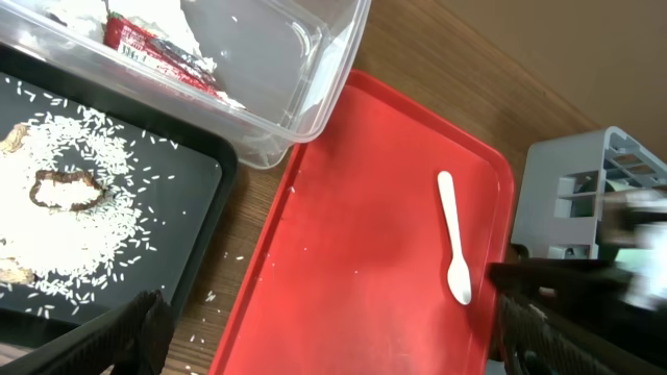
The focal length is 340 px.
### Tell me which way, left or right, the TCP should go for the black tray at [195, 193].
left

### Looking at this frame, how far are the fingertips from the brown scrap at [60, 177]? [millimeters] Just the number.
258

